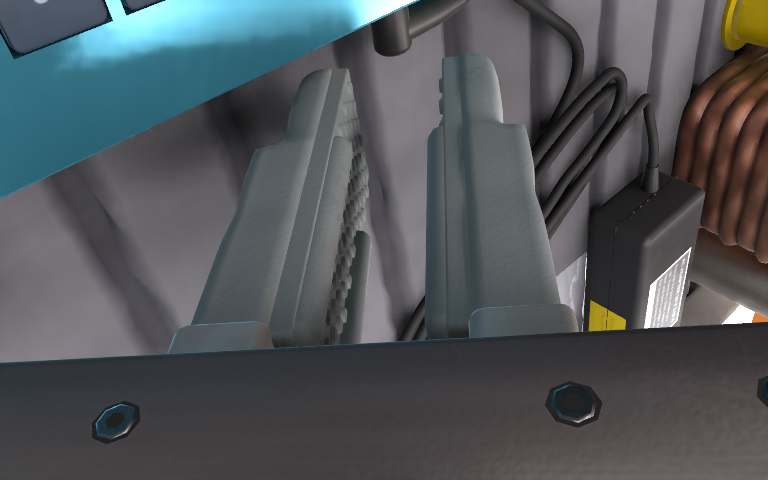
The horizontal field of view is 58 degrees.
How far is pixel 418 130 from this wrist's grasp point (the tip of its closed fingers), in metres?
0.050

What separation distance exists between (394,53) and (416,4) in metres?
0.013

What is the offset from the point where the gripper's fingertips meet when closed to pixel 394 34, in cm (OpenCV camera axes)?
(-0.2, -1.9, 0.3)

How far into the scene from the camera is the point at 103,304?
15.6 cm

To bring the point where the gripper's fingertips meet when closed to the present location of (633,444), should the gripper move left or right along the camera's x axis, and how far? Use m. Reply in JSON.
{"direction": "right", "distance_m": 0.017}

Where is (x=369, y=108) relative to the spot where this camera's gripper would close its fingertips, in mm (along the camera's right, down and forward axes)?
(-8, -9, 35)

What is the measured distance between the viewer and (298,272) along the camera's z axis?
0.313ft

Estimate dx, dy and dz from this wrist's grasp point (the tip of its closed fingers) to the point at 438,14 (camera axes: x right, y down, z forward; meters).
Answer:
(0.008, -0.026, 0.009)

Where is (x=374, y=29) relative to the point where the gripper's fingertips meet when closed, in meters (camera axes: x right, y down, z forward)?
(-0.006, -0.021, 0.003)

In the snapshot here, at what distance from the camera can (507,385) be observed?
0.063m

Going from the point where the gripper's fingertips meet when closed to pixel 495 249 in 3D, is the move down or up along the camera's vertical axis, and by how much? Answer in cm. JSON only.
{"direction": "down", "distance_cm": 2.8}

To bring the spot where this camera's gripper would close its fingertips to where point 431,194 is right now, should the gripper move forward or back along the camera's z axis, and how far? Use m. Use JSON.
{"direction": "back", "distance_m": 0.045}

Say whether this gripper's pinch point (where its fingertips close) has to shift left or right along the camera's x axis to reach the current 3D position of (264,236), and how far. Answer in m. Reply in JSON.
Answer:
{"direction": "left", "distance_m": 0.022}

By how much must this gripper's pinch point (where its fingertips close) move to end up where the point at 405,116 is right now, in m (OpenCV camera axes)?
(0.002, -0.009, 0.044)

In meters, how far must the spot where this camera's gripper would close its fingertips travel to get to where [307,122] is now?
0.031

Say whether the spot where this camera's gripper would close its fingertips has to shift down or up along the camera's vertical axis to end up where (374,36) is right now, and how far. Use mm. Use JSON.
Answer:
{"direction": "up", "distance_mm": 20}

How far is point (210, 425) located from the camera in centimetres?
6.5

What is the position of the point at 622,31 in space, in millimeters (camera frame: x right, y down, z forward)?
(87, -76, 251)

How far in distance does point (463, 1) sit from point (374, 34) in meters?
0.026
